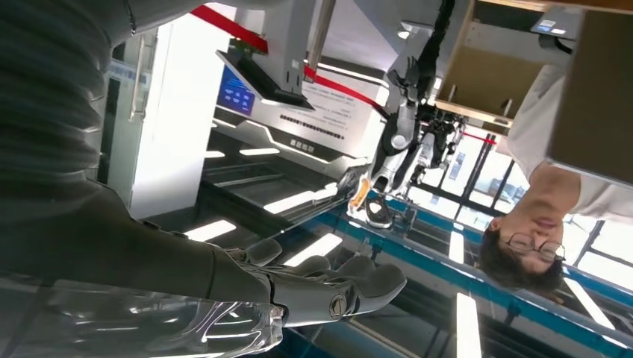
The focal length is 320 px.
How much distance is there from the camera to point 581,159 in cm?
21.2

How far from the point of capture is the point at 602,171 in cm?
20.8

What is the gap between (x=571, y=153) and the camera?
0.703 feet

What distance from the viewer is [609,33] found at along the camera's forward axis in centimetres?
22.8

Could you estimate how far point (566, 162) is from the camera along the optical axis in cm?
21.3
